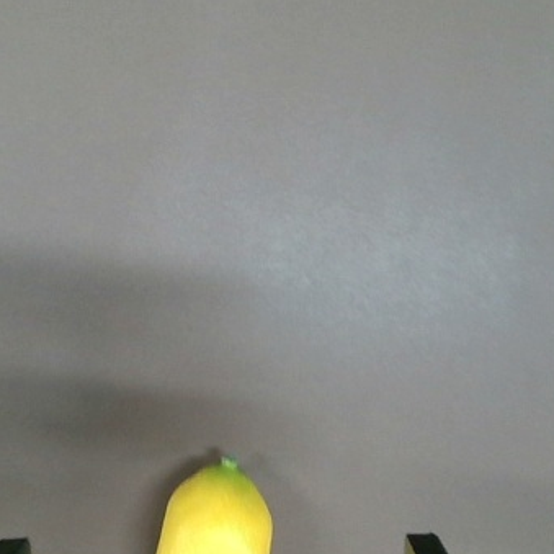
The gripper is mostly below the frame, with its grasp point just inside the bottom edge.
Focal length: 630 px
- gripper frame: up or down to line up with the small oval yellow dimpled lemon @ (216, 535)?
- down
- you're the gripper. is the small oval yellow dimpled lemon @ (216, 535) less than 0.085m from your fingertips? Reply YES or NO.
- NO
